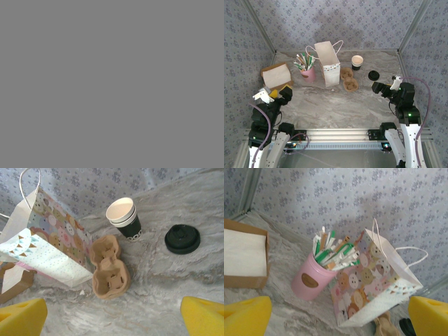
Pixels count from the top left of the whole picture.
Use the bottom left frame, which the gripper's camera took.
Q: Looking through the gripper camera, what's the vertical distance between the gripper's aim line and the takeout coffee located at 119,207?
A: 1.8 cm up
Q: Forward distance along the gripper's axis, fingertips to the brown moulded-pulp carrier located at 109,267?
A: 27.7 cm
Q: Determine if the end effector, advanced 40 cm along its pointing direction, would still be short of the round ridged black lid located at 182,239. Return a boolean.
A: false
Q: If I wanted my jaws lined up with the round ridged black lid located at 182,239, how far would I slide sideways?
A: 18.3 cm to the right
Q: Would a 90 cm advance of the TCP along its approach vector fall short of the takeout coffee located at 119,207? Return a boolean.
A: false
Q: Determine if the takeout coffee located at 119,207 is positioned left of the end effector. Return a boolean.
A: false
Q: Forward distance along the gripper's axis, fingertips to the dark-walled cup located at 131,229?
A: 33.7 cm
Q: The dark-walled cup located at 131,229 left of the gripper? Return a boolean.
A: false
